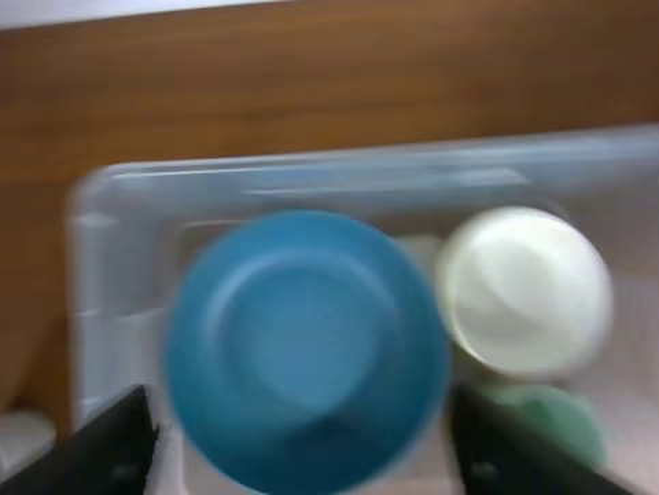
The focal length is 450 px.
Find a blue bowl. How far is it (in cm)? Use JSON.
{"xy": [308, 356], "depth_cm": 36.4}
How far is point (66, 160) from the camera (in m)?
0.41
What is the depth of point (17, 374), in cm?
38.9
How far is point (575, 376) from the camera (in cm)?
38.5
